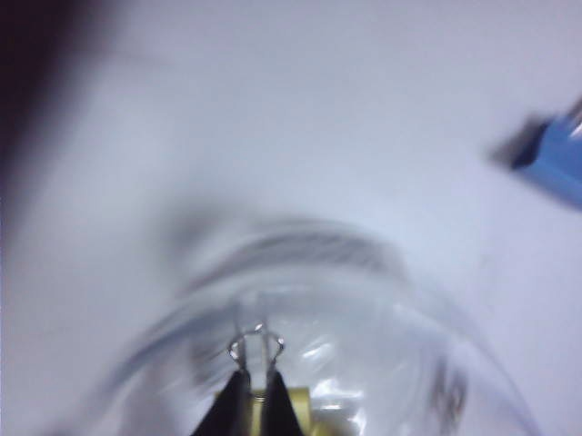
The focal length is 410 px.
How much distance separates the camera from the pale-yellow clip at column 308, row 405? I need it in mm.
126 millimeters
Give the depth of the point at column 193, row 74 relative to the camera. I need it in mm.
112 millimeters
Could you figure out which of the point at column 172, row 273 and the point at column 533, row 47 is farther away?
the point at column 172, row 273
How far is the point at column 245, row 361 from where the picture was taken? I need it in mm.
127 millimeters
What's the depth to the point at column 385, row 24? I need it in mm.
103 millimeters
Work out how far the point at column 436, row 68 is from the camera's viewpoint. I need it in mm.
106 millimeters
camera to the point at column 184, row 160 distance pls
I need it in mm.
120 millimeters
